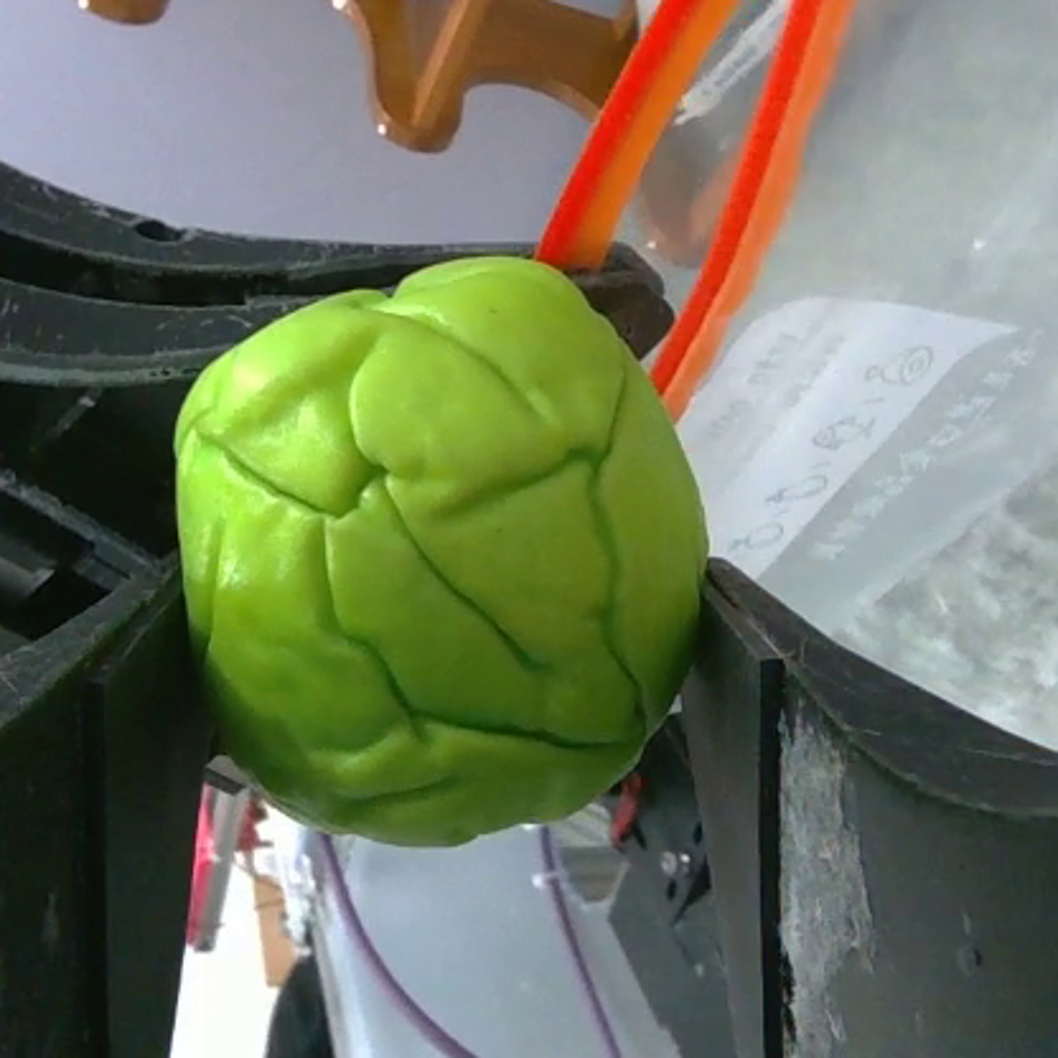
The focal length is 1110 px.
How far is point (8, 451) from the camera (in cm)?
15.4
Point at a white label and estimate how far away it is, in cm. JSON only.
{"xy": [832, 370], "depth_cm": 45.6}
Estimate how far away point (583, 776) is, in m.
0.121
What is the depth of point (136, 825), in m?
0.109
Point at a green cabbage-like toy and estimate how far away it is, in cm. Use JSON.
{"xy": [443, 542], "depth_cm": 11.2}
